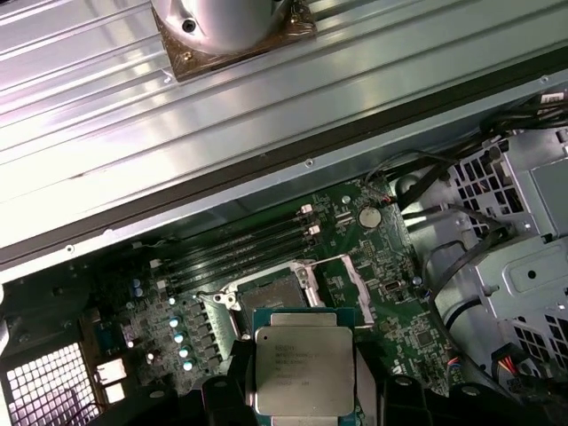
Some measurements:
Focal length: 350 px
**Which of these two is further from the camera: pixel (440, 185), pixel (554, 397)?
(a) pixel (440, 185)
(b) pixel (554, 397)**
a

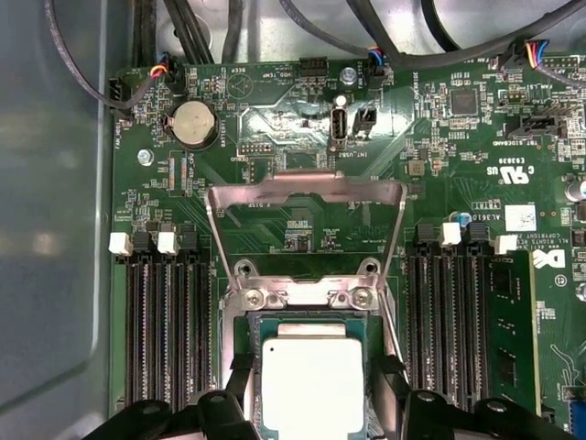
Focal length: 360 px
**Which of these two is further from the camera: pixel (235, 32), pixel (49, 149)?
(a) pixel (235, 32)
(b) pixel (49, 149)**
a

